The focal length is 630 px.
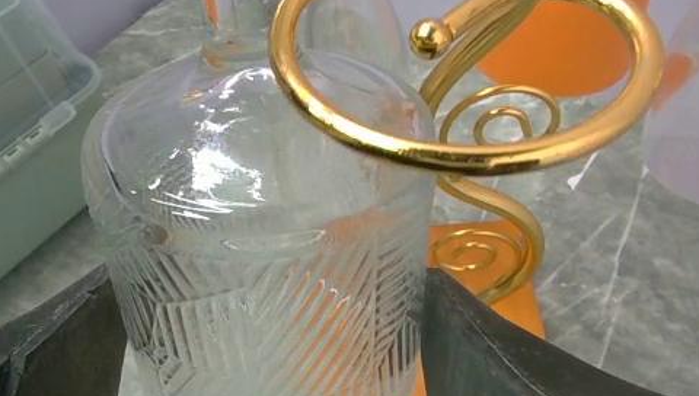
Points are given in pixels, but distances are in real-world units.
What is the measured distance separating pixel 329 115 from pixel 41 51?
0.404m

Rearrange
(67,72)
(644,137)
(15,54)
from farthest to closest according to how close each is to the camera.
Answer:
1. (644,137)
2. (67,72)
3. (15,54)

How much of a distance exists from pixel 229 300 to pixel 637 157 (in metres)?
0.474

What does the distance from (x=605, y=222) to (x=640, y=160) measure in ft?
0.221

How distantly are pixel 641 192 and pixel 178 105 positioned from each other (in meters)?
0.454

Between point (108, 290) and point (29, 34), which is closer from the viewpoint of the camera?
point (108, 290)

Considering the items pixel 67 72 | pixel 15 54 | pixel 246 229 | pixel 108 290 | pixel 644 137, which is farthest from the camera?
pixel 644 137

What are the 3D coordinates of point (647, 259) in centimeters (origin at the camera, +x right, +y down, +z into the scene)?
(20.5, 4.3, 45.3)

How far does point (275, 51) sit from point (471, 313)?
2.20 inches

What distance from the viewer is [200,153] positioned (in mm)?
102

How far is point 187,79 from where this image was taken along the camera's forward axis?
4.29 inches

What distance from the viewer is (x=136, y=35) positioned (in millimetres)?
688

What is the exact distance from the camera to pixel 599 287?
44.4 cm

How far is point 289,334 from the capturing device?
0.359ft

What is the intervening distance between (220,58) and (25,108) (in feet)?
1.297

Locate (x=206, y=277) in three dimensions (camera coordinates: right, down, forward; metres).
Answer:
(-0.024, 0.013, 0.102)

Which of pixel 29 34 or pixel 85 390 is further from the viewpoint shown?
pixel 29 34

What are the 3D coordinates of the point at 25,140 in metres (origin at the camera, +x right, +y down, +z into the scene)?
(-0.232, -0.041, 0.434)

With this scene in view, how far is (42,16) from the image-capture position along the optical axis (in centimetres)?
42.5

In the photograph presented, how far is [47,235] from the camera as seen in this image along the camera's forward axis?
1.677 ft

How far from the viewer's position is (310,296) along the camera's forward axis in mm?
106

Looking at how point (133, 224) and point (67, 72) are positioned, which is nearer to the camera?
point (133, 224)

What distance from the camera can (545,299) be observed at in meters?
0.443
